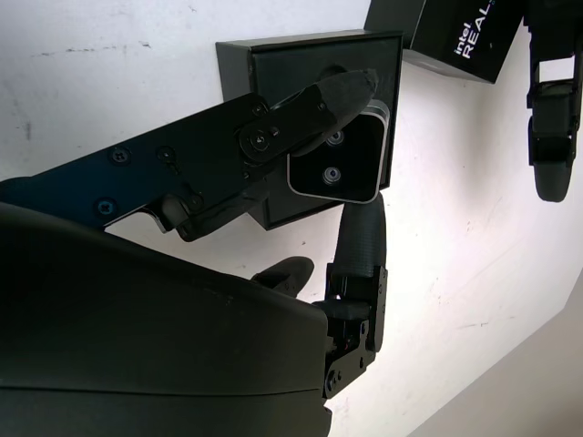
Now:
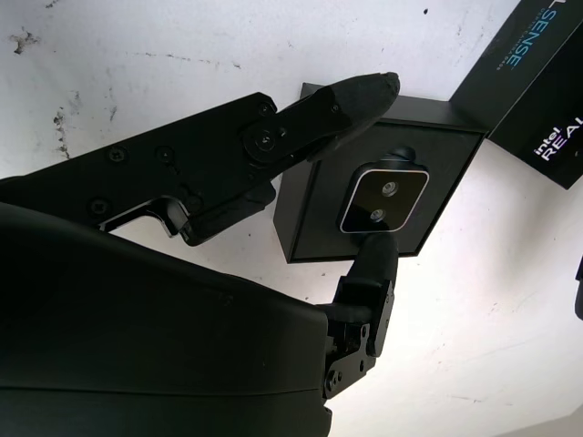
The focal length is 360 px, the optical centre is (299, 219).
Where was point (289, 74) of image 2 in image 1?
[201, 41]
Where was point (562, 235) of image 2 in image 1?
[504, 137]
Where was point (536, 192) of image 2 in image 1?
[468, 102]
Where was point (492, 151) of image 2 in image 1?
[418, 72]
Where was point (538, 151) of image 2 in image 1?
[458, 51]
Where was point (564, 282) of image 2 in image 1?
[520, 183]
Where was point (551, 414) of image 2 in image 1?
[548, 314]
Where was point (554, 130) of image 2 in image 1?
[465, 26]
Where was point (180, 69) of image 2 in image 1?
[87, 63]
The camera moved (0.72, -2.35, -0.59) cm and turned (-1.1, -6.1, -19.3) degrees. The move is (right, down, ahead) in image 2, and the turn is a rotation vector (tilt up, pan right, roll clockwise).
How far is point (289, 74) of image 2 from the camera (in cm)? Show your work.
In image 1: (201, 41)
Lens distortion: small
Without the rotation = (201, 41) rotated by (1.1, 6.1, 19.3) degrees = (304, 19)
Disparity in y = 19 - 74 = -55 px
Pixels from centre = 19 - 219 = -200 px
Depth = (focal length * move down - pixels from centre * move ahead) / disparity = (360 * (-2.35) - (-200) * (-0.59)) / (-55) = (-846 - 118) / (-55) = -964 / (-55) = 17.5 cm
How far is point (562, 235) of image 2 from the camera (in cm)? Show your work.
In image 1: (504, 137)
Lens distortion: small
Without the rotation = (504, 137) rotated by (1.1, 6.1, 19.3) degrees = (577, 208)
Disparity in y = 208 - 235 = -27 px
Pixels from centre = 208 - 219 = -11 px
Depth = (focal length * move down - pixels from centre * move ahead) / disparity = (360 * (-2.35) - (-11) * (-0.59)) / (-27) = (-846 - 6.49) / (-27) = -852.49 / (-27) = 31.6 cm
